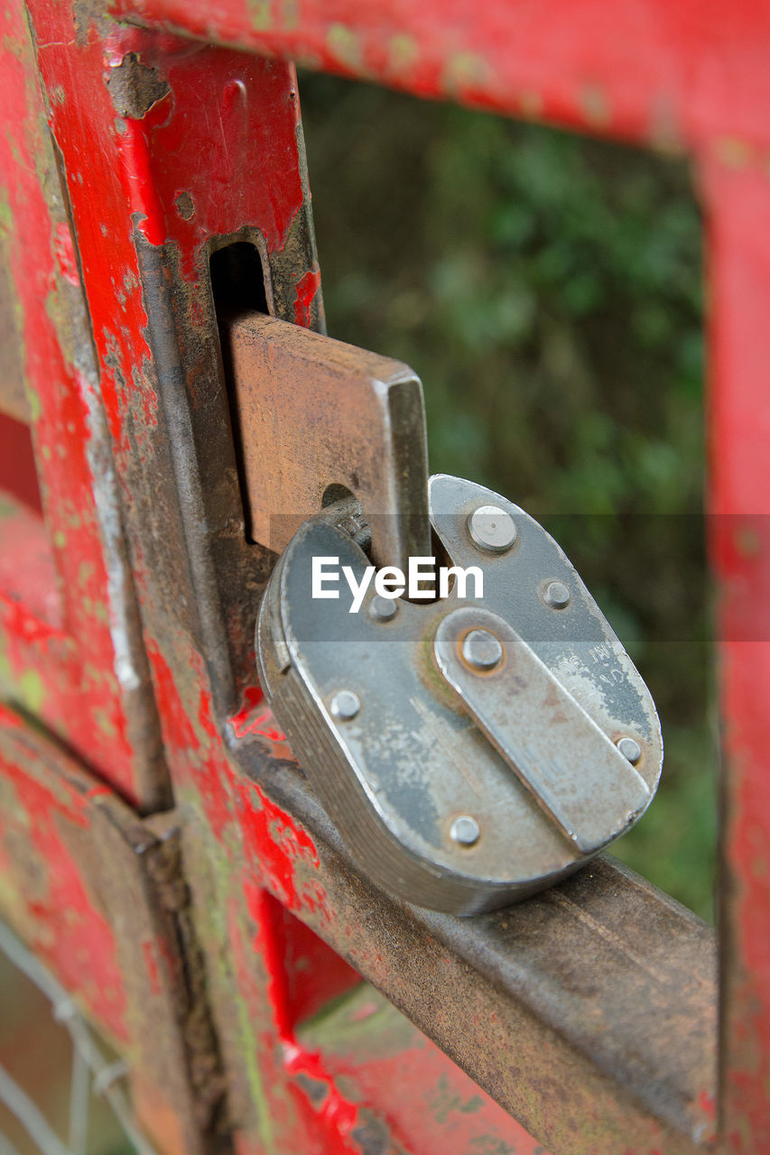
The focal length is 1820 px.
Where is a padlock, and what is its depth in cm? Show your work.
Position in the image: (458, 704)
Edges: (312, 520), (583, 863)
Apparent size = √((583 − 312)² + (863 − 520)²) = 437 px
Actual size ≈ 8.0 cm
Depth = focal length × actual size ÷ apparent size = 1820 × 8.0 ÷ 437 = 33.3 cm
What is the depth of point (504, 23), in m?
0.250
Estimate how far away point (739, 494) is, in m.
0.246
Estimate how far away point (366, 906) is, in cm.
38.6
